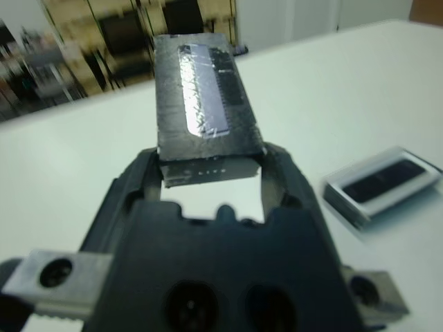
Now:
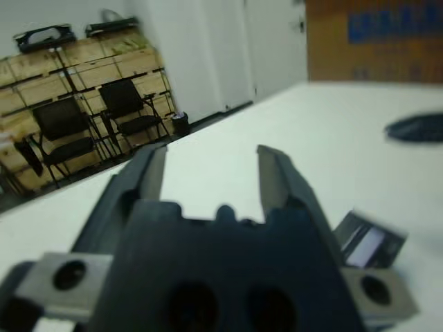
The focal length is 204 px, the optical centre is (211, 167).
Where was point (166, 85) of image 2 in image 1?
[232, 7]
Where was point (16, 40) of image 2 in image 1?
out of view
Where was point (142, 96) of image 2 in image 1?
[205, 20]
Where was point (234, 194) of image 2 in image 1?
[281, 115]
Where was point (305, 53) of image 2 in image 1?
out of view
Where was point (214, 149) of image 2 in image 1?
[271, 73]
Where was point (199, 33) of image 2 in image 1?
out of view
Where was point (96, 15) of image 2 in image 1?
out of view
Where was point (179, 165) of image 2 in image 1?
hidden
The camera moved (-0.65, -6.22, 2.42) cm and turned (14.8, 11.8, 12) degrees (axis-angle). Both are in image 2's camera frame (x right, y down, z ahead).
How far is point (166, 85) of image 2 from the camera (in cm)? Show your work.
Same point in image 1: (232, 7)
Lens distortion: small
With the camera's turn undone = (232, 7) rotated by (-14.8, -11.8, -12) degrees = (166, 81)
Disparity in y = 81 - 85 = -4 px, too small to triangulate
Depth ≈ 291.2 cm
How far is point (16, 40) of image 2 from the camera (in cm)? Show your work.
Same point in image 1: out of view, so can't triangulate
Depth ≈ 214.3 cm
